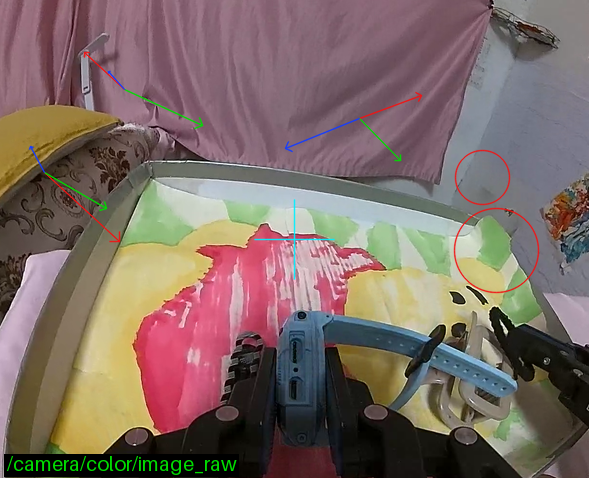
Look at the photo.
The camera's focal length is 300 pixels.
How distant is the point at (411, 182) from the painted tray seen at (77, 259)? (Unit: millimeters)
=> 1405 millimeters
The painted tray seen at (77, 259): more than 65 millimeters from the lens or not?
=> yes
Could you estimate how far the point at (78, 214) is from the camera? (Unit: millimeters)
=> 439 millimeters
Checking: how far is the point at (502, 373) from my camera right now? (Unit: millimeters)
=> 99 millimeters
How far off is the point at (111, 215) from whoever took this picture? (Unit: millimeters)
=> 169 millimeters
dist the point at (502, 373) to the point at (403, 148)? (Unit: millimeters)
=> 1238 millimeters
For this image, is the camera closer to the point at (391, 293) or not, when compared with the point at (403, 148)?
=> yes
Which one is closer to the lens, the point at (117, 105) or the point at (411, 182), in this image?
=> the point at (117, 105)
